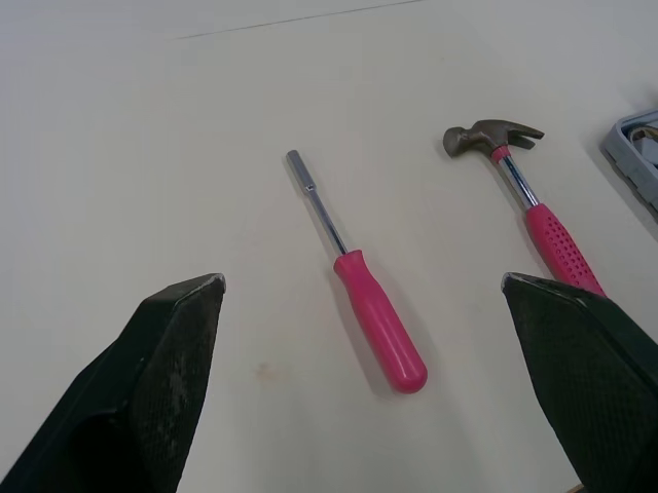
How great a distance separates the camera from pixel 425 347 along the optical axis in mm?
240

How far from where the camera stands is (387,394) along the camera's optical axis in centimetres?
22.6

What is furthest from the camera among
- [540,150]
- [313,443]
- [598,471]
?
[540,150]

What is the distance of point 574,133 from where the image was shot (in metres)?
0.32

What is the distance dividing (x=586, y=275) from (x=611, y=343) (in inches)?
8.86

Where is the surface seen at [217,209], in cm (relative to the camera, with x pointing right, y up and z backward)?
(-7.2, 2.5, -26.1)

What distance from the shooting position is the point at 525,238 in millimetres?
279

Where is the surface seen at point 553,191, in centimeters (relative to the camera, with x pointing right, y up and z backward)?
(16.7, 4.1, -29.8)

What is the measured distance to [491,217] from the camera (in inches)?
11.15

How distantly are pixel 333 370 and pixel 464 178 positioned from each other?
6.59 inches

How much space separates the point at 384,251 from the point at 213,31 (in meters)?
0.23

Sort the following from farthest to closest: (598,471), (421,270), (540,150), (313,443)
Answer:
(540,150)
(421,270)
(313,443)
(598,471)

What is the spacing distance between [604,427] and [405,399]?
6.67 inches

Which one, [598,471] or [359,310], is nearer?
[598,471]

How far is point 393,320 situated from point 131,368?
0.18 m

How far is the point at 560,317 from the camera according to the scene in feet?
0.26

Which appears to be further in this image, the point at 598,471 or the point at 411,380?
the point at 411,380

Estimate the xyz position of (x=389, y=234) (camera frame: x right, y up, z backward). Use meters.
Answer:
(0.040, 0.008, -0.268)

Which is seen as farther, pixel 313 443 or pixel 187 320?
pixel 313 443

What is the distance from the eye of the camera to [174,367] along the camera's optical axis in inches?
2.73

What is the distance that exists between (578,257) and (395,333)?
0.454ft

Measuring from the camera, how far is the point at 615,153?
311mm

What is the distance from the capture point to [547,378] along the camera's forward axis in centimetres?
8.3
